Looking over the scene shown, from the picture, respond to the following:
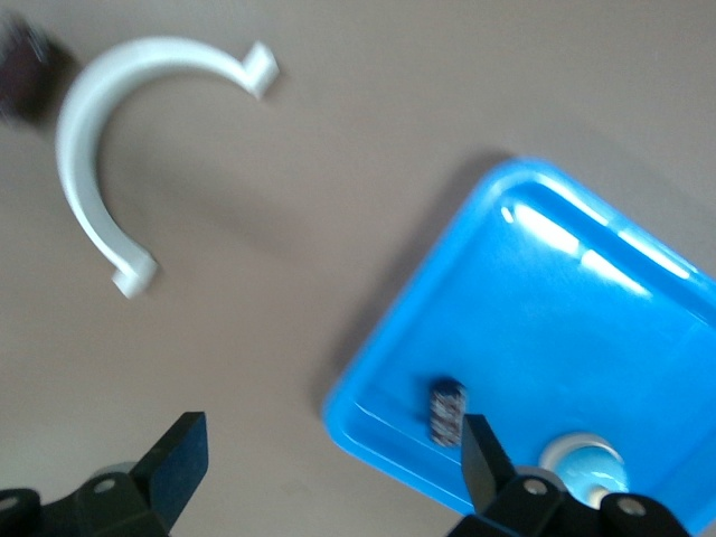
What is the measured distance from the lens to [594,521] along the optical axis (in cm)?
9.8

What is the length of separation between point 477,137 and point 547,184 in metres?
0.060

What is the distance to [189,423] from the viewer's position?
0.138 meters

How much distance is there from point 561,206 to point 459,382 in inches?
6.26

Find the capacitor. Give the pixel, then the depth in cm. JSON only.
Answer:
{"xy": [446, 411], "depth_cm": 33.6}

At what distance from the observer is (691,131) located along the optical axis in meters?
0.306

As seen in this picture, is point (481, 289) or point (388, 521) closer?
point (481, 289)

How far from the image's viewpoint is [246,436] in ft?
1.243

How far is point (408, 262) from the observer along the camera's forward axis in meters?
0.334

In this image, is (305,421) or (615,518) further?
(305,421)

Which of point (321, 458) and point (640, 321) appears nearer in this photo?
point (640, 321)

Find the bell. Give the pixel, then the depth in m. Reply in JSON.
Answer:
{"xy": [582, 464], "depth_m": 0.354}

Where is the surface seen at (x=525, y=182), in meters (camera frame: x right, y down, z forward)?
(0.109, -0.060, 0.288)

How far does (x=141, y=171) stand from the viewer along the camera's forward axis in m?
0.316

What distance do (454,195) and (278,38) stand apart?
6.44 inches

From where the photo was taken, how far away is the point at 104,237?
0.308m

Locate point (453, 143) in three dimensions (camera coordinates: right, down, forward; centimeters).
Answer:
(6.6, -9.3, 31.0)

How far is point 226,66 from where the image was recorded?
27.4 centimetres

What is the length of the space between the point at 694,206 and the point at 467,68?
19.9 cm
